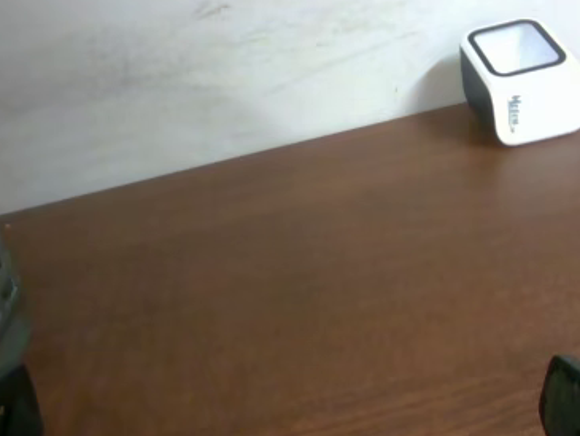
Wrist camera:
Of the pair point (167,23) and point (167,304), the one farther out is point (167,23).
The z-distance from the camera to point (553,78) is 47.1 cm.
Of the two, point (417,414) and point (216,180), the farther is point (216,180).
